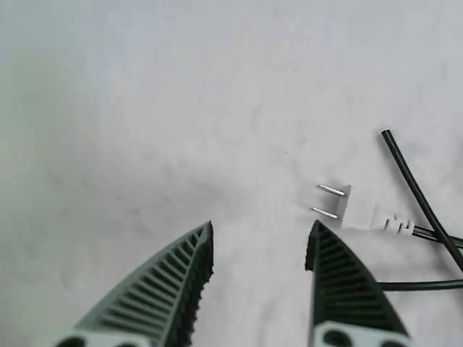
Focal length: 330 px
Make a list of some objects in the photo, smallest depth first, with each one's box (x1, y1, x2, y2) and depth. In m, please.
1. black cable: [378, 280, 463, 291]; 0.164 m
2. white power plug: [313, 184, 415, 235]; 0.170 m
3. black cable: [412, 226, 463, 249]; 0.172 m

